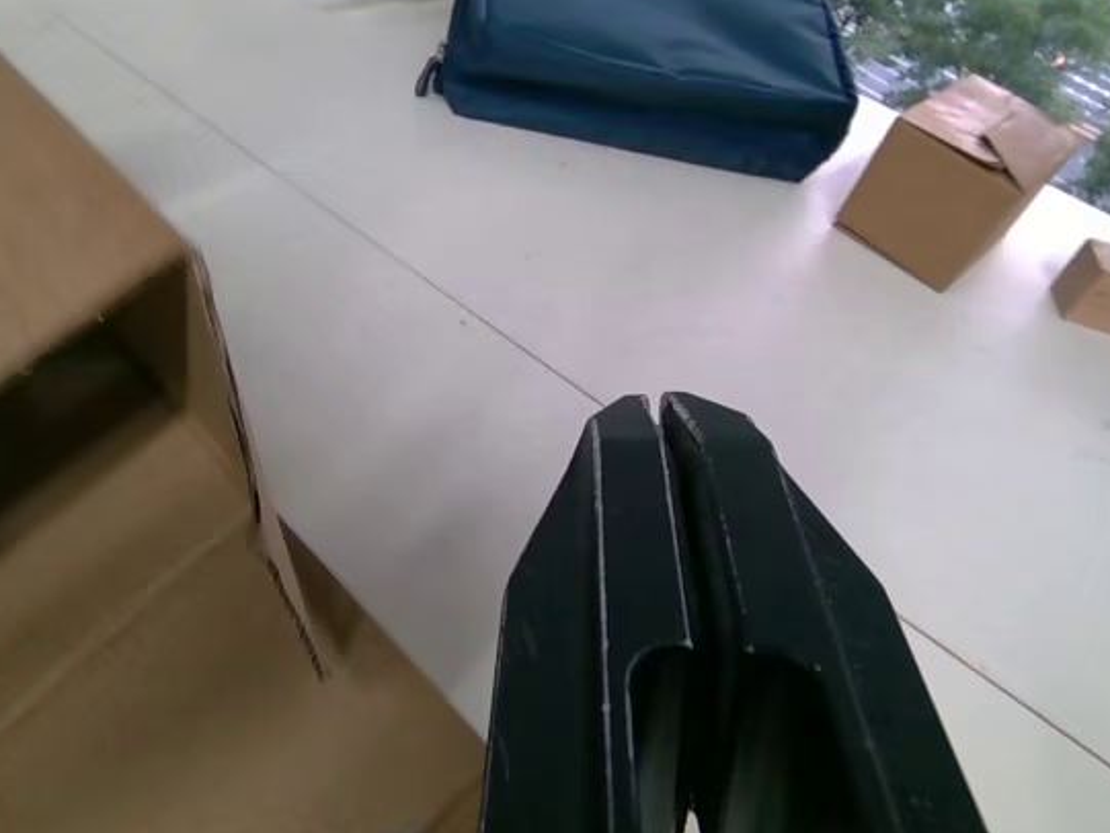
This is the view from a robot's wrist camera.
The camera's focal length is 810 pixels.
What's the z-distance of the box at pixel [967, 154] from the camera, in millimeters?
378 mm
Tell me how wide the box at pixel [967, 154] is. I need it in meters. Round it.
0.07 m
